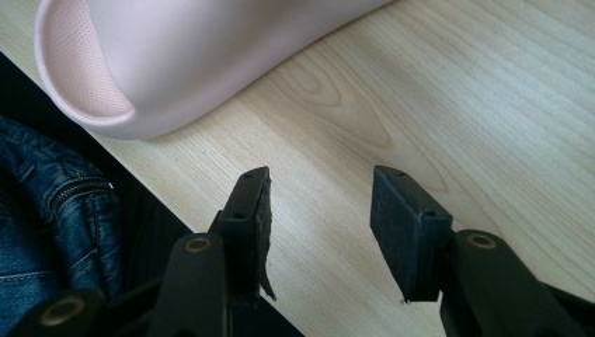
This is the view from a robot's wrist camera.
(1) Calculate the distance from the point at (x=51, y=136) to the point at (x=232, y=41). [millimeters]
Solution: about 257 mm
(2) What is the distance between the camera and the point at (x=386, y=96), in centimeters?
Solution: about 16.6 cm
